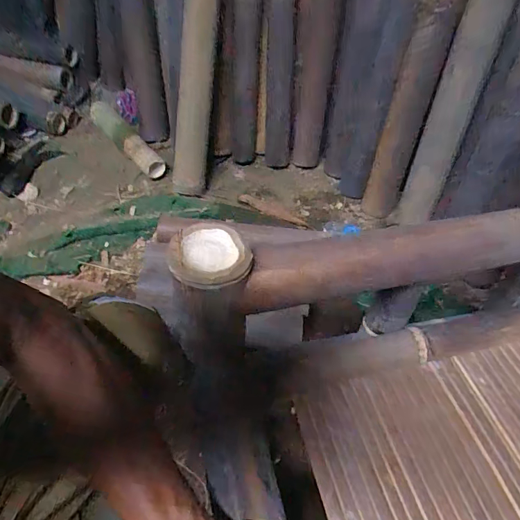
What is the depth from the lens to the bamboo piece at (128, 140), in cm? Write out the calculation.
Opposite edges: (92, 103), (163, 176)
Physical size across the view: about 28.5 cm
Size in the image = sqrt((163 - 92)^2 + (176 - 103)^2) = 102 px
Focal length: about 410 px
Depth = focal length * physical size / size in the image = 410 * 28.5 / 102 = 114.6 cm
